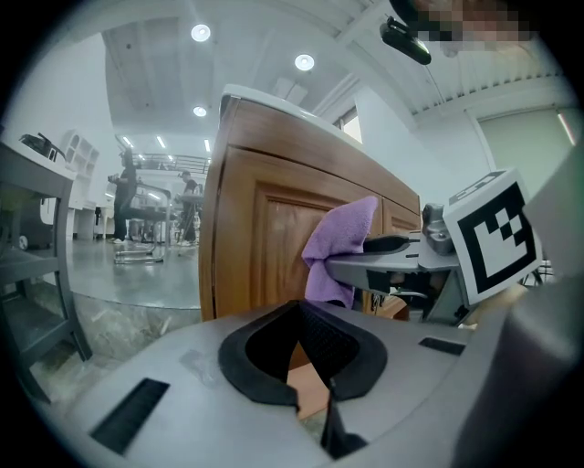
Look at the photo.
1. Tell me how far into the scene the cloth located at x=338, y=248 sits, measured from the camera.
Somewhere near 144 mm.
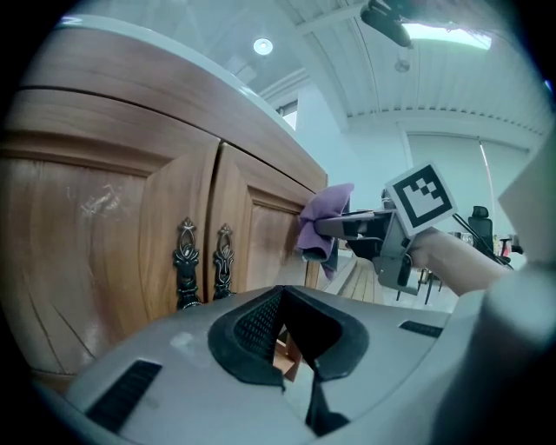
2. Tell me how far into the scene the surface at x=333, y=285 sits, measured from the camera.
Somewhere near 914 mm.
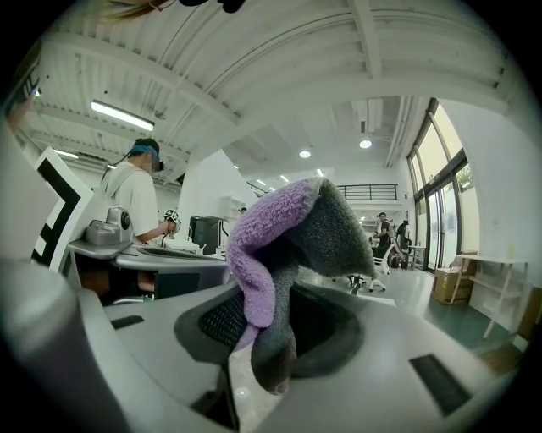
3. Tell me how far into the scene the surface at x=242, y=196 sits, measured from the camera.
Somewhere near 4668 mm.
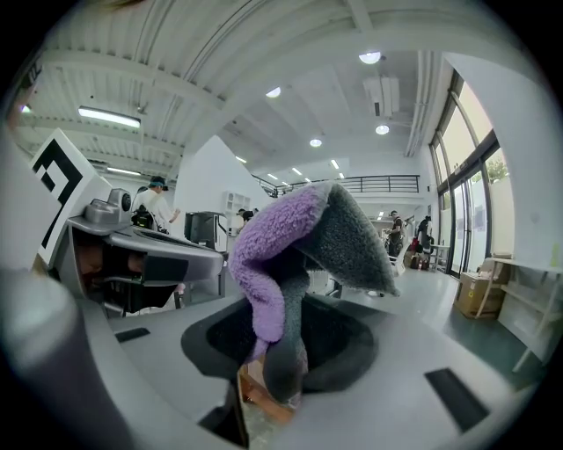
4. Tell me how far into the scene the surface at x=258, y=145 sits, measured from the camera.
Somewhere near 5314 mm.
